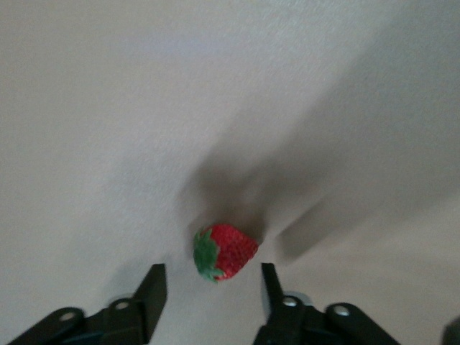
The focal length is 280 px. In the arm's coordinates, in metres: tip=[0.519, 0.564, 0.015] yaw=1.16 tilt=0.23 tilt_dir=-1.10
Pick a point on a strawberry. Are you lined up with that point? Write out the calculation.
Strawberry: pixel (224, 252)
Where the gripper would land: (213, 274)
Error right in the image ≈ 0.009 m
Error up in the image ≈ 0.022 m
Image right, in the arm's axes = (cos(yaw), sin(yaw)) = (cos(1.16), sin(1.16)) = (0.399, 0.917)
Image up, in the arm's axes = (-sin(yaw), cos(yaw)) = (-0.917, 0.399)
Move = error right * image right + error up * image up = 0.009 * (0.399, 0.917) + 0.022 * (-0.917, 0.399) = (-0.017, 0.017) m
New position = tip + move = (0.519, 0.564) + (-0.017, 0.017) = (0.502, 0.581) m
Distance to move = sqrt((-0.017)^2 + 0.017^2) = 0.024 m
Lined up (within 0.02 m)? 0.024 >= 0.02, so no
